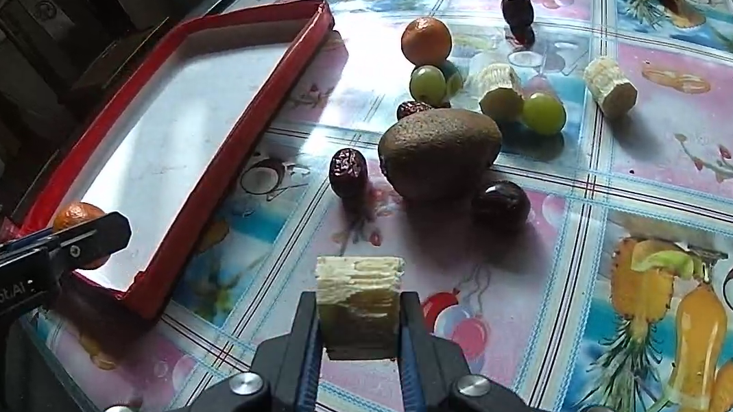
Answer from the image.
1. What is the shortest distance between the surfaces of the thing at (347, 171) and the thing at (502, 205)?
around 6.0 cm
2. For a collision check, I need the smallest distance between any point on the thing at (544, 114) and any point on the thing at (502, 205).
around 4.9 cm
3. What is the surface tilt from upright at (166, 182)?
around 88°
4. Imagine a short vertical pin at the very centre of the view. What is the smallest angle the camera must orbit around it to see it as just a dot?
around 39°
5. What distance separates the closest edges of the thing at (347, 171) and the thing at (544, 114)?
around 9.1 cm
